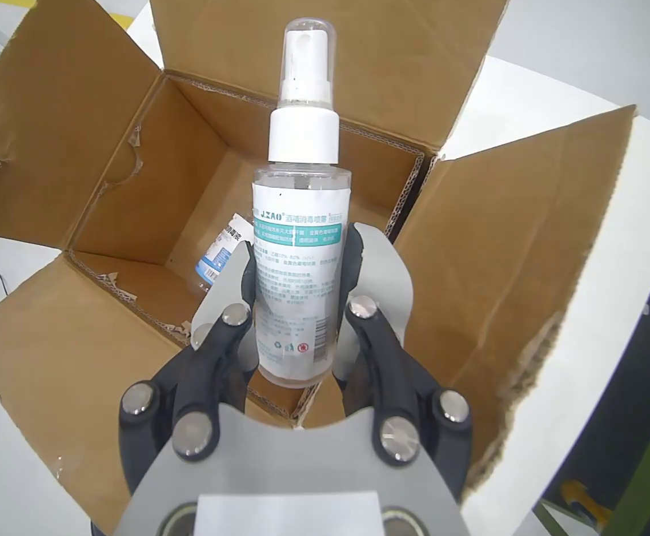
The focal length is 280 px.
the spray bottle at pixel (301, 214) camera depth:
10.1 cm.
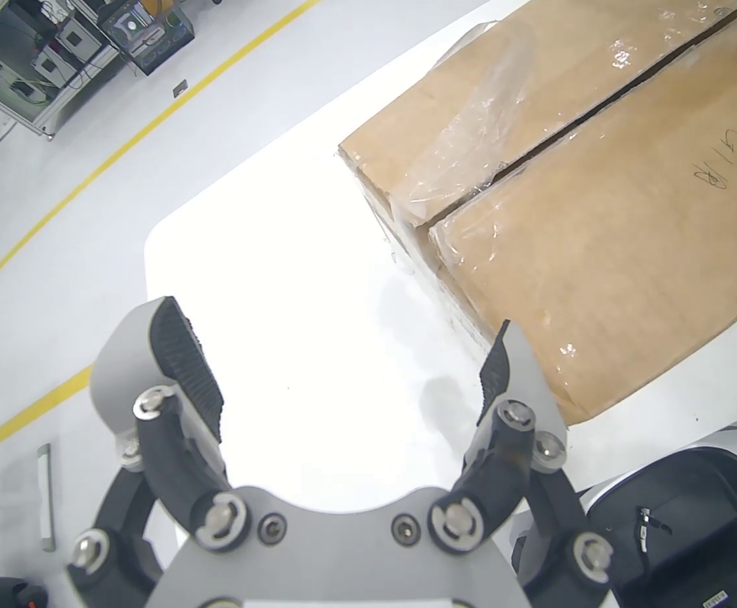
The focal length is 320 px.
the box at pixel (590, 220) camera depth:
16.5 cm.
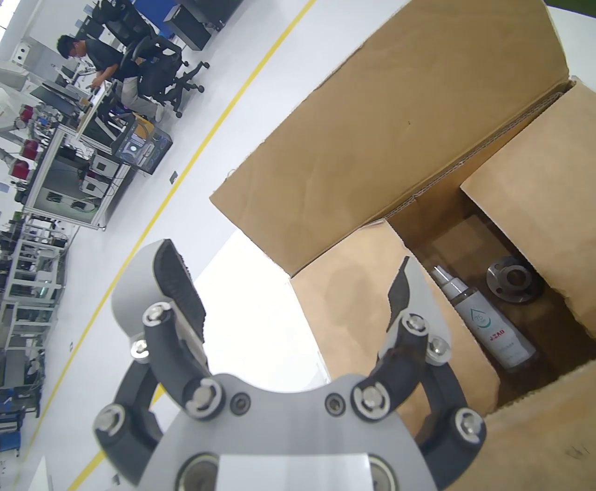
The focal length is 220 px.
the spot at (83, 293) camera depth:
287.9 cm.
